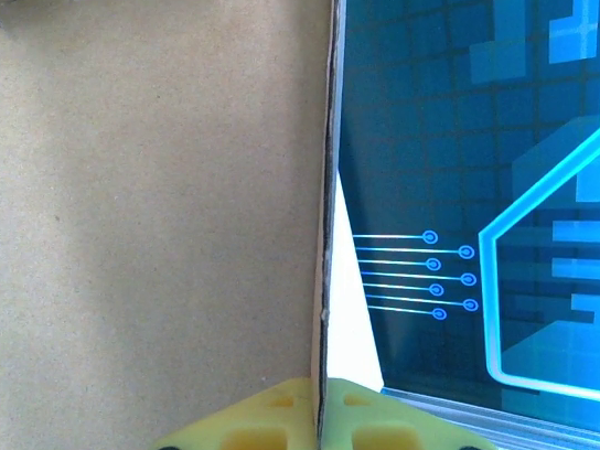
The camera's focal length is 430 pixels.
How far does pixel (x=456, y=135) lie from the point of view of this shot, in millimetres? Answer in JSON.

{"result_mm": 425}

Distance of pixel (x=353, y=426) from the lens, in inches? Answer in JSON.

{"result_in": 2.7}

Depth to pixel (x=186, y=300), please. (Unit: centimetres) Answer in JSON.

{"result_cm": 16.3}

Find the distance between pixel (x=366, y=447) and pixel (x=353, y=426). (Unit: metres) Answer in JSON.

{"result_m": 0.006}

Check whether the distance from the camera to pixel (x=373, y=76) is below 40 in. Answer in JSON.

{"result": true}

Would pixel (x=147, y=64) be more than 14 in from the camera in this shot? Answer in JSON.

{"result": false}

